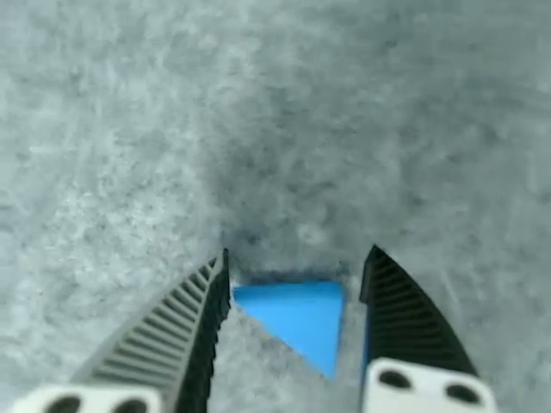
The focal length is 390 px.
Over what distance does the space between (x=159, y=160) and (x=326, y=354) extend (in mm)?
84

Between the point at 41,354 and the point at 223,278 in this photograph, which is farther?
the point at 41,354

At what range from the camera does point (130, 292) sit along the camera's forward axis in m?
0.13

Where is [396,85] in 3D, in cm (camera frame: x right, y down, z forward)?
(3.4, -3.3, 10.7)

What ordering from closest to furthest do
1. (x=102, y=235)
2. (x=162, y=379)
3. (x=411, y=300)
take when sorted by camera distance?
(x=162, y=379)
(x=411, y=300)
(x=102, y=235)

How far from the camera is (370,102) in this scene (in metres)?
0.11

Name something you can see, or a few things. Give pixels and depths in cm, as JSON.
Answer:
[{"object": "blue triangle", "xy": [297, 314], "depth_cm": 12.5}]

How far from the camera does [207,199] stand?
0.389 feet

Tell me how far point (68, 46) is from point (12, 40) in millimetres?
16

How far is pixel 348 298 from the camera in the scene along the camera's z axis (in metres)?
0.13

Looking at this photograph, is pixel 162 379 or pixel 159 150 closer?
pixel 162 379

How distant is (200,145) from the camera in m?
0.11

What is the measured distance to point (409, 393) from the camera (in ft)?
0.23

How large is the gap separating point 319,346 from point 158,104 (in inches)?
3.60

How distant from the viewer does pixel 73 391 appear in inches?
2.81

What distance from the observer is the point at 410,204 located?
119mm

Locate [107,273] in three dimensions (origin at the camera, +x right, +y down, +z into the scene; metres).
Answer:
(-0.054, 0.021, 0.128)

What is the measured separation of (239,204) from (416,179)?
0.175ft
